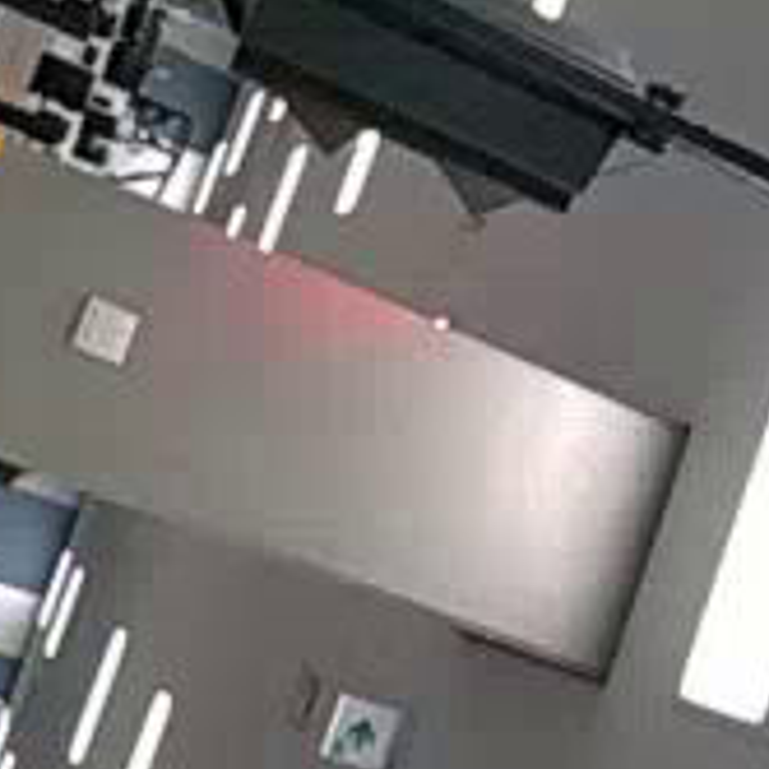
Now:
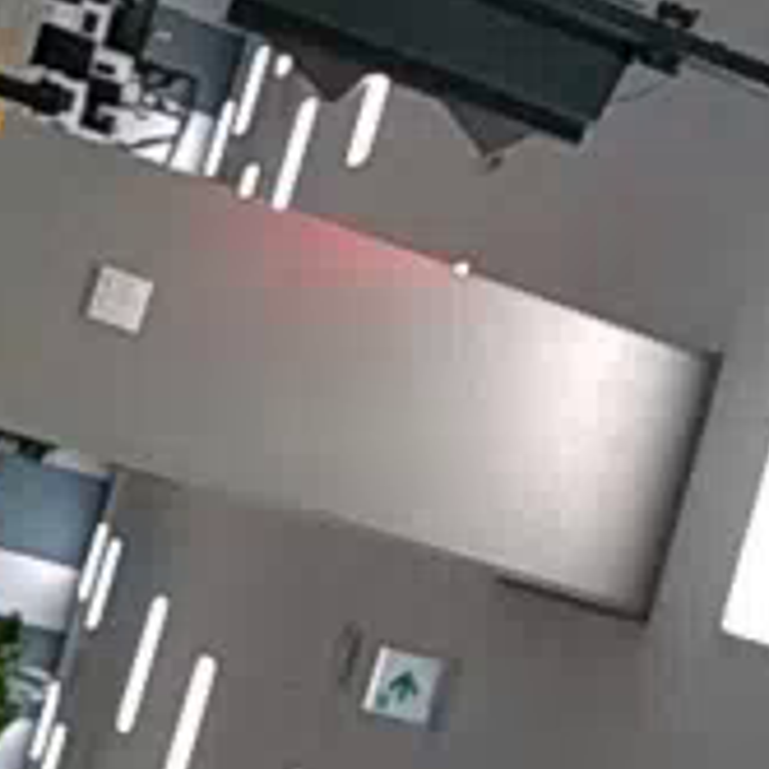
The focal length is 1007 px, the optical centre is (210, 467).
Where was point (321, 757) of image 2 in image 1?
out of view
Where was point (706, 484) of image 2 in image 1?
[669, 551]
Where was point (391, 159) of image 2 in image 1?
[376, 210]
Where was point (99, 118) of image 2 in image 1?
[92, 149]
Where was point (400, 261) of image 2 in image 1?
[382, 313]
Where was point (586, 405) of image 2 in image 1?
[556, 466]
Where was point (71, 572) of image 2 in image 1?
[32, 598]
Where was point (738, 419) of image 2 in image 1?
[703, 489]
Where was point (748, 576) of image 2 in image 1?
[706, 645]
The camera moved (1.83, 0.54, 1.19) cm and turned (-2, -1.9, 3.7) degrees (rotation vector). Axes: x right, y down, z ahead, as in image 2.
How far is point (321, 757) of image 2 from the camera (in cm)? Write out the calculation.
Match in image 1: out of view, so can't triangulate
Estimated depth ~ 408.3 cm
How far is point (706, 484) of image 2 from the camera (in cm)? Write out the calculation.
Match in image 1: (669, 551)
Lens distortion: small
Without the rotation = (669, 551) rotated by (2, 1.9, -3.7) degrees = (712, 485)
Parallax in x = 712 - 706 = 6 px, too small to triangulate
Estimated depth ~ 247.2 cm
